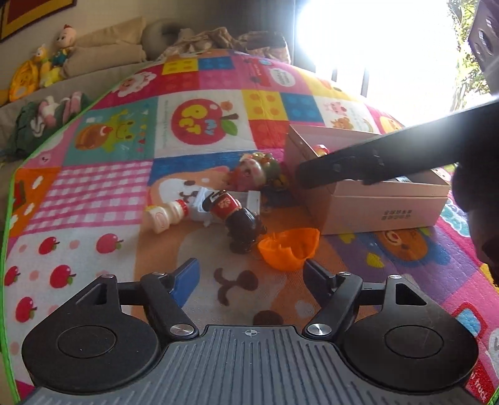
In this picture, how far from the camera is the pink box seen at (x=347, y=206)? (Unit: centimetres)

Approx. 22.4 centimetres.

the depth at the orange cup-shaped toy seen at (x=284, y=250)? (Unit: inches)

Approx. 7.5 inches.

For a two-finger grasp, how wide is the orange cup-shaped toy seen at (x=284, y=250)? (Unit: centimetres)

Approx. 5.1 centimetres.

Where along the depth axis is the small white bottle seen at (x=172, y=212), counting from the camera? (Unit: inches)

Approx. 9.3 inches.

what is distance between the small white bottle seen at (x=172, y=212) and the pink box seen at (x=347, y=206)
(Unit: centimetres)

Approx. 18.1 centimetres.

